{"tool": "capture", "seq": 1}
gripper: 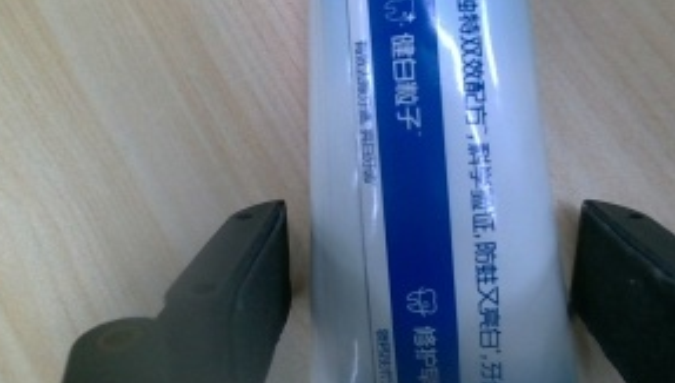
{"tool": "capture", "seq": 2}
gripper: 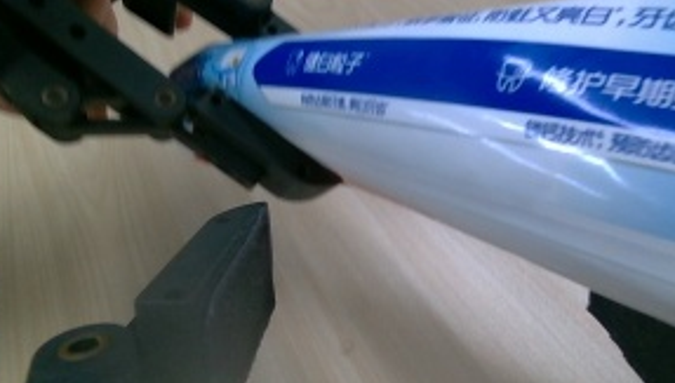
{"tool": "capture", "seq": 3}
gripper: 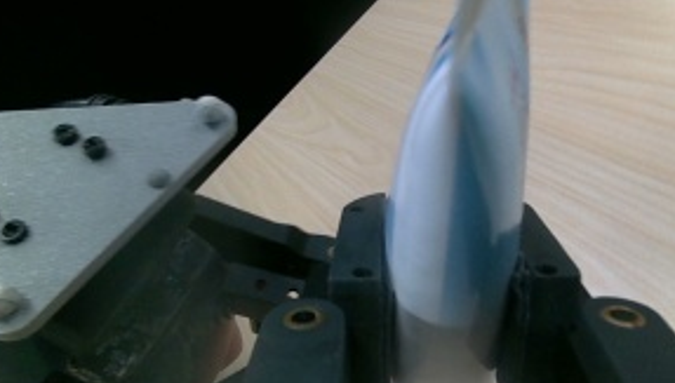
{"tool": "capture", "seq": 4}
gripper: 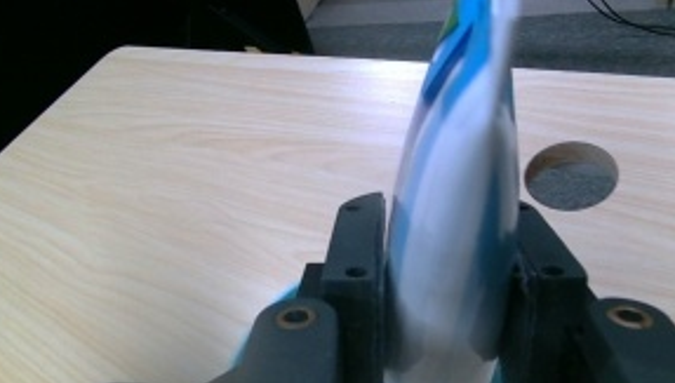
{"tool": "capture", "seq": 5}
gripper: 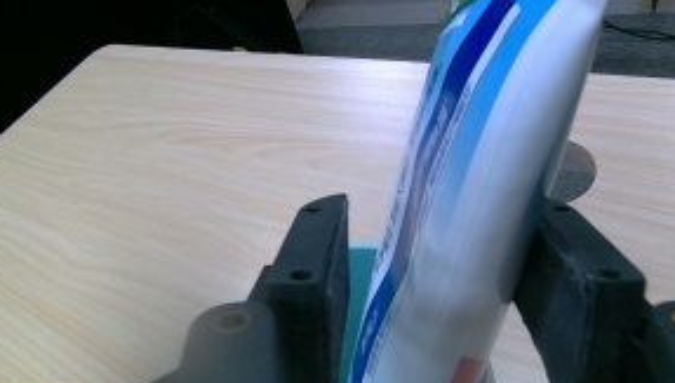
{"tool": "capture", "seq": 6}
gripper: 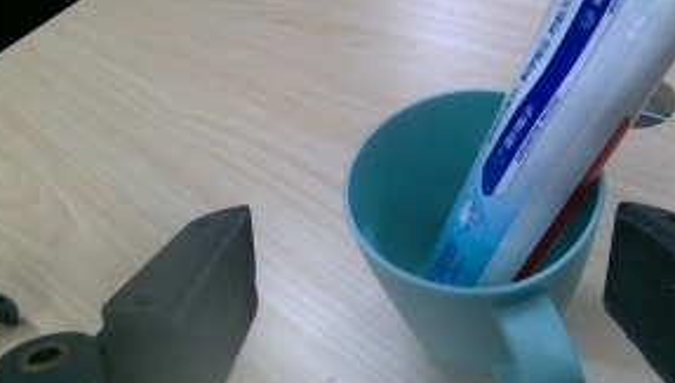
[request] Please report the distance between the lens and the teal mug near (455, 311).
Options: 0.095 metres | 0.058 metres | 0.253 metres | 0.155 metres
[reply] 0.155 metres
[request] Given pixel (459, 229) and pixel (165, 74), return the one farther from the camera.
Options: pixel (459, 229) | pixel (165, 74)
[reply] pixel (165, 74)
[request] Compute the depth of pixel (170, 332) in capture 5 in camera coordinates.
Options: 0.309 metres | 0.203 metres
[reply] 0.309 metres
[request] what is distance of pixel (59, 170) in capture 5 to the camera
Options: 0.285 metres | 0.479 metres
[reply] 0.479 metres
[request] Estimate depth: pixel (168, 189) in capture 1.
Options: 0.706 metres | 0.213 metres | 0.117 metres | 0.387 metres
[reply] 0.117 metres
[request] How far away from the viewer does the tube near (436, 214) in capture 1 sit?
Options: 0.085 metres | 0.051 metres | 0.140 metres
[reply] 0.085 metres
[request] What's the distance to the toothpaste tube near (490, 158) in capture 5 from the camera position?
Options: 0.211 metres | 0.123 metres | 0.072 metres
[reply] 0.072 metres
